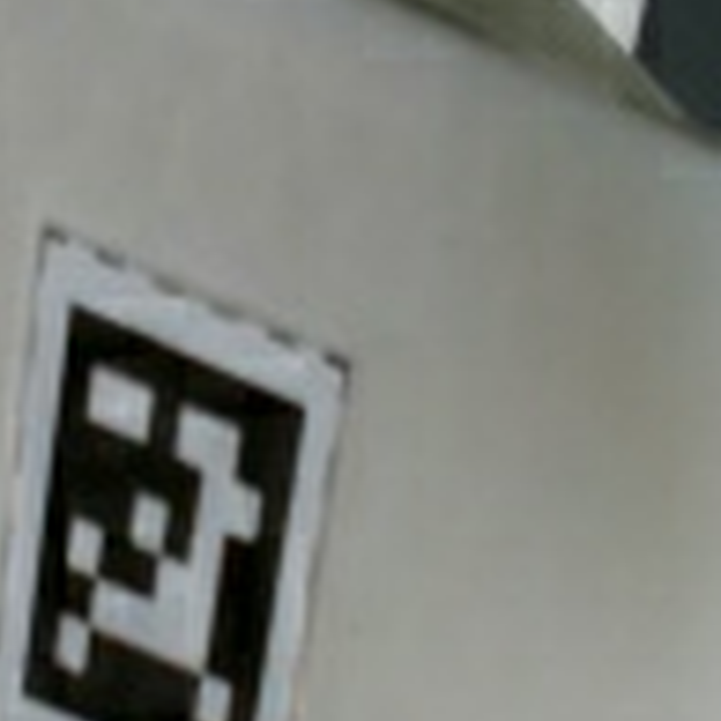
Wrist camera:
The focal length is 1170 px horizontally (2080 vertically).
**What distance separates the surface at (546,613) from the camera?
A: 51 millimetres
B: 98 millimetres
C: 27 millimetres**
B

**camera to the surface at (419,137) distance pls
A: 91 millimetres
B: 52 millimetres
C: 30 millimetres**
A

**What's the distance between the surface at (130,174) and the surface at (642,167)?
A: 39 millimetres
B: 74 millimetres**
A

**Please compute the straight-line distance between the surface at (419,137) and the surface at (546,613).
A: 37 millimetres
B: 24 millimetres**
B

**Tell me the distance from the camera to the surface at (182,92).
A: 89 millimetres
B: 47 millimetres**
A

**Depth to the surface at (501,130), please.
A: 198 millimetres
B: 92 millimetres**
B

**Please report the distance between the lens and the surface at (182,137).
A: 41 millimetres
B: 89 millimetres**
B

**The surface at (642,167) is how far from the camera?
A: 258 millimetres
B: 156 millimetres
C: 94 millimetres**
C

